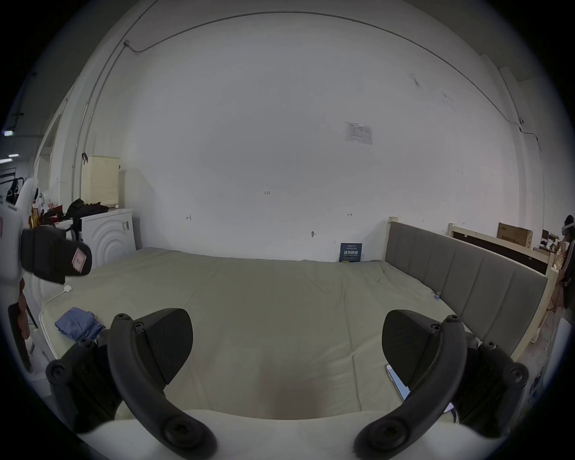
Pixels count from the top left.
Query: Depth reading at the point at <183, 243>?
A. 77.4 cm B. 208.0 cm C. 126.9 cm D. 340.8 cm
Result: C
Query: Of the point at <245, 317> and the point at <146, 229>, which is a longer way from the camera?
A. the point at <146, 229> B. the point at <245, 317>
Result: A
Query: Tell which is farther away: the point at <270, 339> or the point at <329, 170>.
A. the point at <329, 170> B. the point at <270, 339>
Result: A
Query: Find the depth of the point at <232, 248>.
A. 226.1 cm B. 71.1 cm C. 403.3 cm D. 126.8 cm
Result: D
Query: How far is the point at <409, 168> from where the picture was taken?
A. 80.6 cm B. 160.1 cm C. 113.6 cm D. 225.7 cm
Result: C
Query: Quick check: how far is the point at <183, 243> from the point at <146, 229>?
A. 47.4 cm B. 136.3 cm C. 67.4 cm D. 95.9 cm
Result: A
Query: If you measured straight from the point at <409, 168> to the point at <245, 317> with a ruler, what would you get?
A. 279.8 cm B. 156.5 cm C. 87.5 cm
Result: B
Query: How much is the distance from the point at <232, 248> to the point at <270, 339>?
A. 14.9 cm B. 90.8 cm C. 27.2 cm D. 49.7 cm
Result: B
